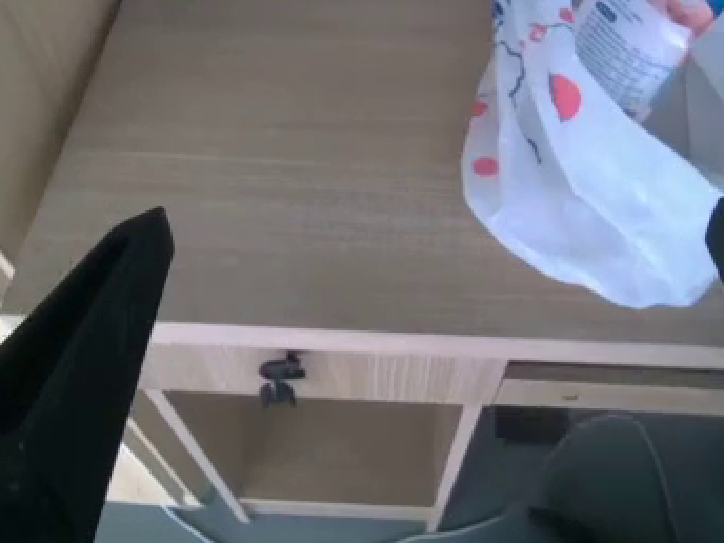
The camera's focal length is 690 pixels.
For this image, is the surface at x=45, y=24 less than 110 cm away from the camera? yes
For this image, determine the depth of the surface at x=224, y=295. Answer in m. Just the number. 0.405
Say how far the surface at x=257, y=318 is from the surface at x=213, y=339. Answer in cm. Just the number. 3.2
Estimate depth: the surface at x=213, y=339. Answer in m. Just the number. 0.406
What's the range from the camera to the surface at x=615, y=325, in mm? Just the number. 394
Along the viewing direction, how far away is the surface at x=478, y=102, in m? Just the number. 0.462
